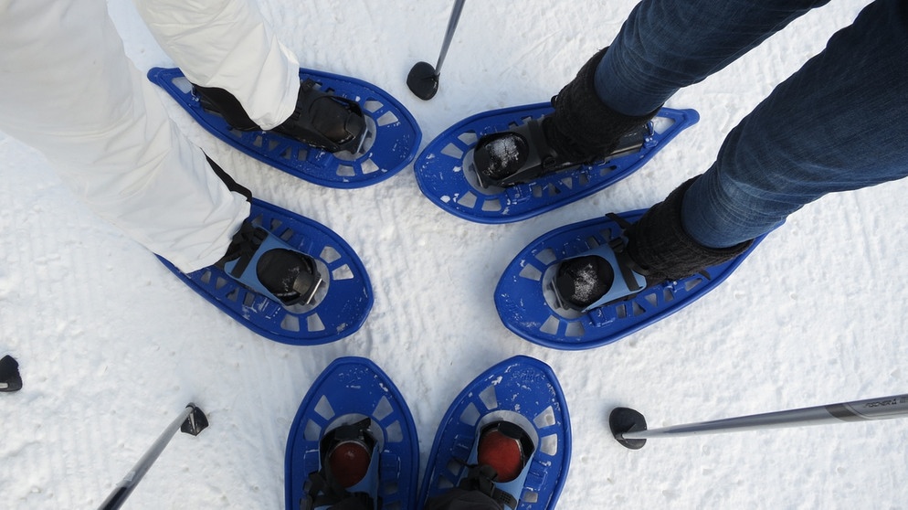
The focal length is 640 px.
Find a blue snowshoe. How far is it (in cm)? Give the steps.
Position in the image: (540, 190)
Endpoints: (419, 182), (699, 116)
Span in the image = √((699 − 419)² + (182 − 116)²) = 288 px
True span ≈ 56.0 cm
Distance from the camera = focal length × true span ÷ span in the image = 640 × 56.0 ÷ 288 = 124.4 cm
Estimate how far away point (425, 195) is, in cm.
124.4
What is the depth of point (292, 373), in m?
1.209
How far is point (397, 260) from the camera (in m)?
1.245
